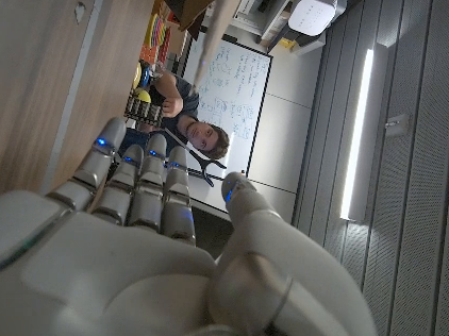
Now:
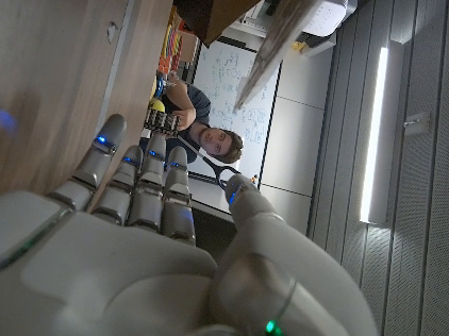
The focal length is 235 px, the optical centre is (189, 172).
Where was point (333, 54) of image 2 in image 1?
[322, 54]
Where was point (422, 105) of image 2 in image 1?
[403, 107]
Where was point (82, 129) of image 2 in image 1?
[46, 110]
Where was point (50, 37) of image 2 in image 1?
[1, 8]
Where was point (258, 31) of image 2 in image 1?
[249, 27]
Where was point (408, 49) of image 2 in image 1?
[392, 52]
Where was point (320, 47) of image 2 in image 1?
[310, 46]
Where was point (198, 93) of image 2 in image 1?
[187, 85]
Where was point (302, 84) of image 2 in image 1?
[291, 82]
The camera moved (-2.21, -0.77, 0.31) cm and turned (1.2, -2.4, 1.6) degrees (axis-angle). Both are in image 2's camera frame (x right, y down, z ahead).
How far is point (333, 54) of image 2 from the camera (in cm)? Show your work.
Match in image 1: (322, 54)
Lens distortion: small, but non-square pixels can throw off triangulation
Depth ≈ 256.2 cm
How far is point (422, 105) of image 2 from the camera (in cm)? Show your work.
Match in image 1: (403, 107)
Lens distortion: small, but non-square pixels can throw off triangulation
Depth ≈ 151.4 cm
